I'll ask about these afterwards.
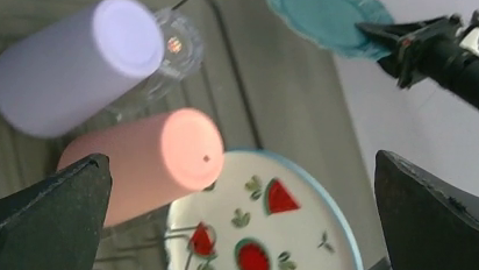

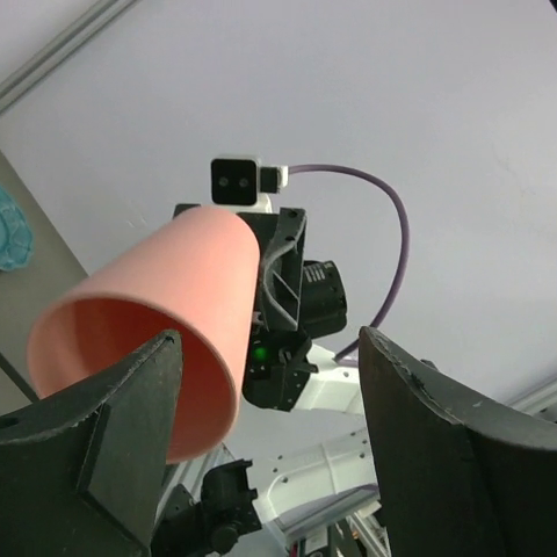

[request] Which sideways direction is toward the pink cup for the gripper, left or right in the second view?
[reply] left
